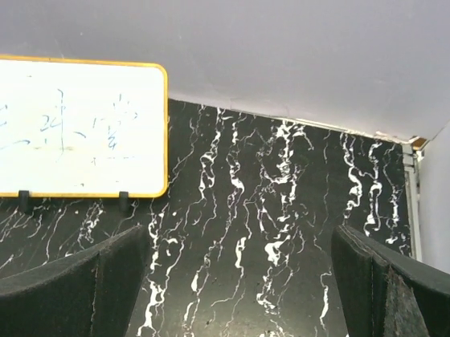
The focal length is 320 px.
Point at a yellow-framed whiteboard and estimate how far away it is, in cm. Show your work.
Pixel: (84, 122)
Edge pixels: (83, 196), (84, 60)
Span in pixels = √((84 - 83)² + (196 - 60)²) = 136 px
Physical span ≈ 21.0 cm
Depth = focal length · physical span / span in pixels = 320 · 21.0 / 136 = 49.4 cm
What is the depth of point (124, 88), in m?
0.491
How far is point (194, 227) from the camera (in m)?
0.516
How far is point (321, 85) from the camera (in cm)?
59.1
